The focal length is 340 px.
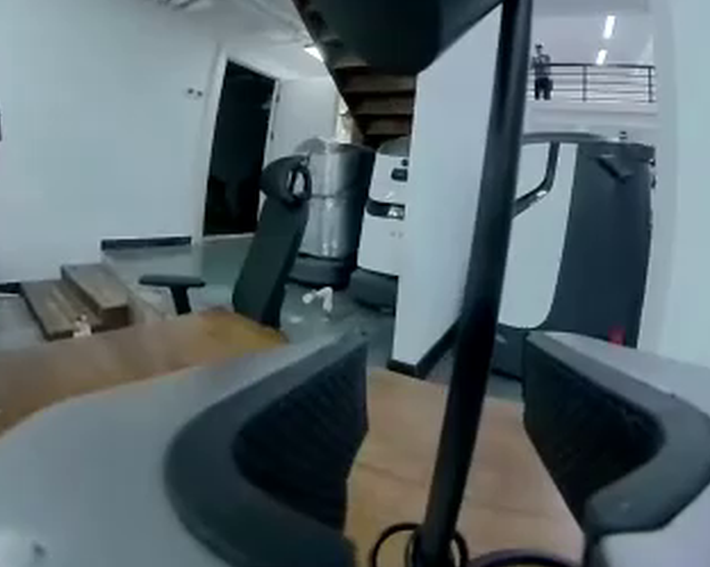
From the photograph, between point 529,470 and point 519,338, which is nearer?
point 529,470

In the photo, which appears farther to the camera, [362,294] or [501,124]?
[362,294]

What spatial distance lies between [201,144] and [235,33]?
1.35 m

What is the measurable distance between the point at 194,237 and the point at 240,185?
0.83 meters

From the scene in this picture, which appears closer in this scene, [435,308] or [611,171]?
[611,171]

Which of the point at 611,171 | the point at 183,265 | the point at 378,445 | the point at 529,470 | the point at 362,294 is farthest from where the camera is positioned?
the point at 183,265

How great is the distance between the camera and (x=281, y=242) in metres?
1.04

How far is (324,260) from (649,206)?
6.646 ft

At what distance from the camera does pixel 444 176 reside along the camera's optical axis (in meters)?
1.27

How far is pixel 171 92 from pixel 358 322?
9.487 feet

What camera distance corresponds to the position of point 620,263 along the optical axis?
3.490ft

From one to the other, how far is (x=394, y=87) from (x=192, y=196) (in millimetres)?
2392

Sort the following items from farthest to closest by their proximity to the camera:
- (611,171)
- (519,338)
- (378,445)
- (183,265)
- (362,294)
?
(183,265) > (362,294) > (519,338) > (611,171) > (378,445)

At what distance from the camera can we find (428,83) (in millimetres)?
1095

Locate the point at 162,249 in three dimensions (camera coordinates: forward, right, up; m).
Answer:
(3.337, -1.873, 0.242)

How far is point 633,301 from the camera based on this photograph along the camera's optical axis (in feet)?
3.49

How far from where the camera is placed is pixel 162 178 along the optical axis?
10.593ft

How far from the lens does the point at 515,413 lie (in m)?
0.54

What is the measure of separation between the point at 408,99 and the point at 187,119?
2273 millimetres

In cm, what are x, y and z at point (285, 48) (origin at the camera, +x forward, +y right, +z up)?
(385.1, -106.5, 294.0)

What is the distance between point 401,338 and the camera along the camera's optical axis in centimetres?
136.9

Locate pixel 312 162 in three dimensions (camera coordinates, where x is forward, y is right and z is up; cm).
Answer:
(247.7, -33.7, 86.9)

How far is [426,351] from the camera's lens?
1.44 meters
